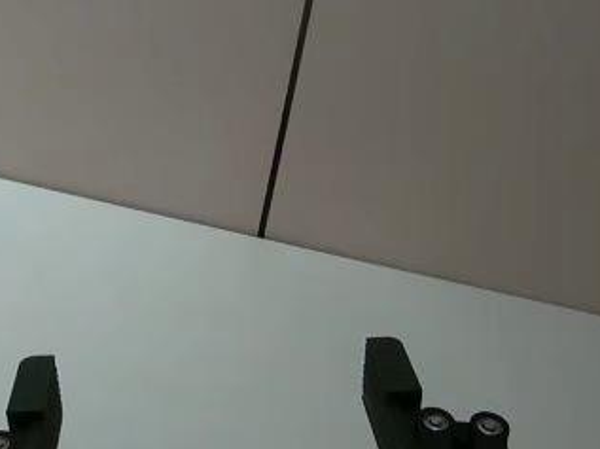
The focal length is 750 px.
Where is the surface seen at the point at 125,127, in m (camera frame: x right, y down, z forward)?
(-0.111, -0.062, 0.466)

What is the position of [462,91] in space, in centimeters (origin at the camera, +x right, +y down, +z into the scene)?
(9.0, -7.5, 43.0)

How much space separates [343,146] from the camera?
45.9 cm

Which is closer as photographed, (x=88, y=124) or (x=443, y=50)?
(x=443, y=50)

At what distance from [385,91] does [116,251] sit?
19.3cm

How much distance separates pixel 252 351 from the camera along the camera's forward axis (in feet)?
1.412

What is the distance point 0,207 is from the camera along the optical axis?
0.476 m

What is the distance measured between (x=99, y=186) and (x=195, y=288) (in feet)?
0.341

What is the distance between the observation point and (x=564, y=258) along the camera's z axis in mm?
492

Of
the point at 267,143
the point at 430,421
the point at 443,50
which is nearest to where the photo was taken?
the point at 430,421

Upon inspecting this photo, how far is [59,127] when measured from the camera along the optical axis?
47.1cm

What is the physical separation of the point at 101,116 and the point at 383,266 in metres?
0.210

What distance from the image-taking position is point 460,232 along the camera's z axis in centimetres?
48.8

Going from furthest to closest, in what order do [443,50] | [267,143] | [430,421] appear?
[267,143]
[443,50]
[430,421]

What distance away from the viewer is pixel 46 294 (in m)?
0.424

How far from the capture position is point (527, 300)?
51.8cm

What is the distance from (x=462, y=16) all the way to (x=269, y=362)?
0.709 feet

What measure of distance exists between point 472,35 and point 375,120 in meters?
0.073

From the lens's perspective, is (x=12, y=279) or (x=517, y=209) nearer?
(x=12, y=279)

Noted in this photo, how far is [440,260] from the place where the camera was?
0.504 m

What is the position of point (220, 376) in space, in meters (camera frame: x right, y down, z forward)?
(-0.044, 0.082, 0.411)

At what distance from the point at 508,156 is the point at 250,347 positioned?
0.609 feet
